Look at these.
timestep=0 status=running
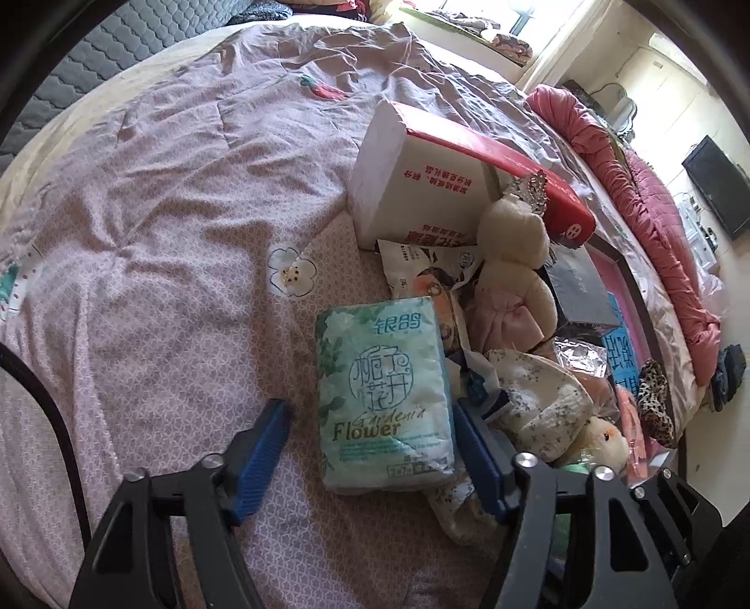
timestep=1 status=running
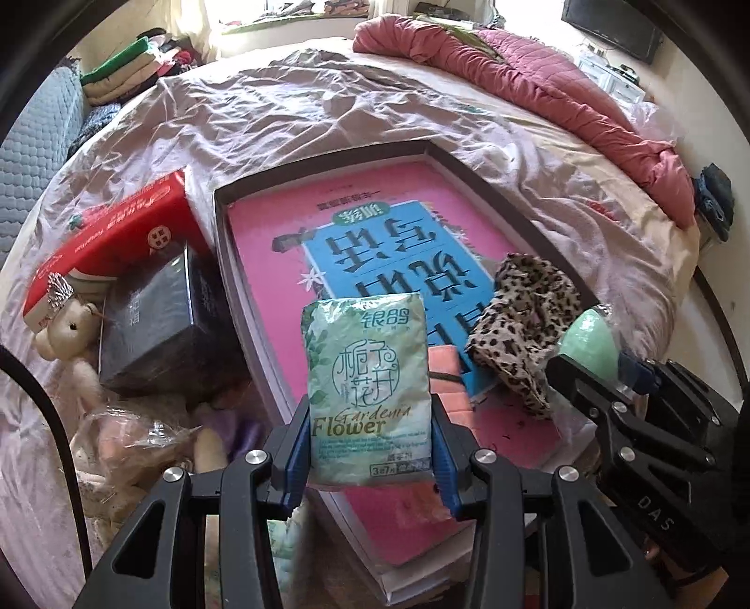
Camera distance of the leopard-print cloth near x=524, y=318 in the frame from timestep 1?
around 16.0 centimeters
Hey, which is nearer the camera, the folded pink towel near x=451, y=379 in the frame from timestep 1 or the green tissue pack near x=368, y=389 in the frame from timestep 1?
the green tissue pack
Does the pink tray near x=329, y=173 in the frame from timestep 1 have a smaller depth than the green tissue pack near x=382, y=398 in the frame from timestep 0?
no
